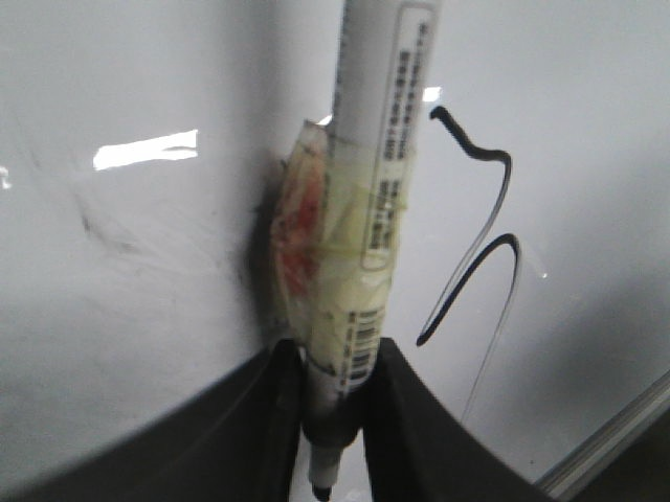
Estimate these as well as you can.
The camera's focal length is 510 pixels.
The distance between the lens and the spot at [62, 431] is 8.9cm.
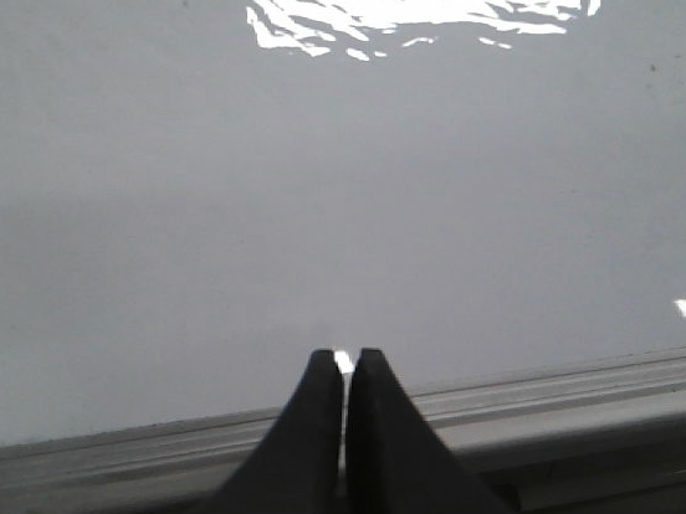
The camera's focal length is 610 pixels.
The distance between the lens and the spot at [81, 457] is 14.5cm.
